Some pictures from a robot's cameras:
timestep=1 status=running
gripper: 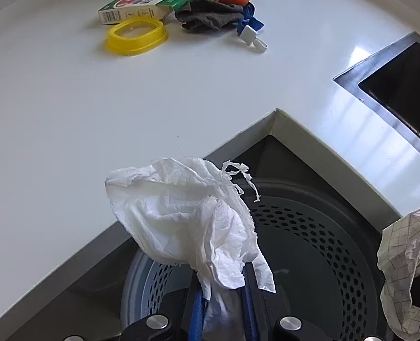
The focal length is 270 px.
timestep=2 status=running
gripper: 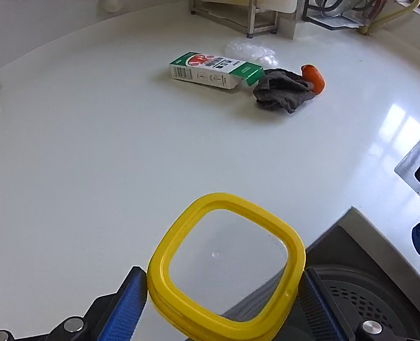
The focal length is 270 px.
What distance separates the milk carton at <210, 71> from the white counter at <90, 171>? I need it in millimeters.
196
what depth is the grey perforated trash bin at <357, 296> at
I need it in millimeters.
275
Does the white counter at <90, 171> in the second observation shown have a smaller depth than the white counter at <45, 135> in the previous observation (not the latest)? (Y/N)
N
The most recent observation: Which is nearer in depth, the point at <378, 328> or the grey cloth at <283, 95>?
point at <378, 328>
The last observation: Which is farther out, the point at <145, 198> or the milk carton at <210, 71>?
milk carton at <210, 71>
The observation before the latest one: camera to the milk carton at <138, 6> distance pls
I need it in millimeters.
304
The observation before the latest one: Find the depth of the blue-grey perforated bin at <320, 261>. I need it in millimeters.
320
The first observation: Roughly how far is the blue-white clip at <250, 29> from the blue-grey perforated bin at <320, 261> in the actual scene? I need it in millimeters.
302
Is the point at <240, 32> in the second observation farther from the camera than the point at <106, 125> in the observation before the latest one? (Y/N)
Y
